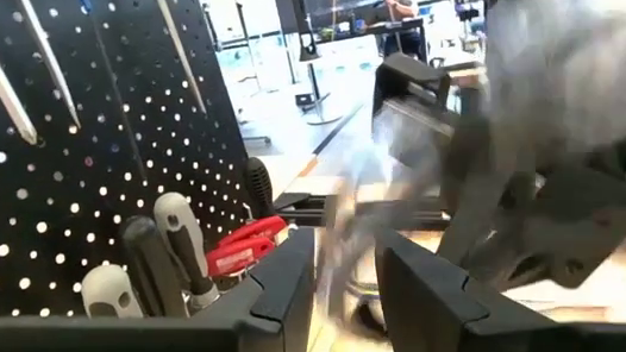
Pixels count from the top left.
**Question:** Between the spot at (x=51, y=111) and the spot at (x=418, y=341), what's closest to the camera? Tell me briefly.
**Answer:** Should be the spot at (x=418, y=341).

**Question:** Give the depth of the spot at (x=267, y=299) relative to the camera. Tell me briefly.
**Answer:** About 2.6 inches.

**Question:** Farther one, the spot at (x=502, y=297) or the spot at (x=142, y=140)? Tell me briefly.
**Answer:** I think the spot at (x=142, y=140).

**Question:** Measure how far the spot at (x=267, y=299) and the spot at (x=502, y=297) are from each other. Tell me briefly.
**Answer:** Estimated: 1.6 inches.

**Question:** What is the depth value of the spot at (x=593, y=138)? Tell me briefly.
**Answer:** Maybe 5.8 inches.

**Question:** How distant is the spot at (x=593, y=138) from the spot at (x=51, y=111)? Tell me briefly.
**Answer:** Close to 12.2 inches.

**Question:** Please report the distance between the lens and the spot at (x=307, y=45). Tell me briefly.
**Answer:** Roughly 158.6 inches from the viewpoint.

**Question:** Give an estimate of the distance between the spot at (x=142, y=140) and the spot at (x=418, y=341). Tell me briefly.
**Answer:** Around 12.2 inches, point to point.

